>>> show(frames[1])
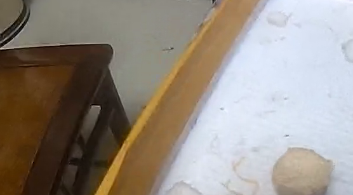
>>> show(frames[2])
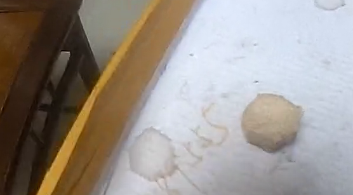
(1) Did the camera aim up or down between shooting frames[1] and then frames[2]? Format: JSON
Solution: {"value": "down"}
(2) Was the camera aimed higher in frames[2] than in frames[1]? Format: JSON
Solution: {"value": "no"}
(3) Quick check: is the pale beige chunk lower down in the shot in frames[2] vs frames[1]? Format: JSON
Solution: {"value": "no"}
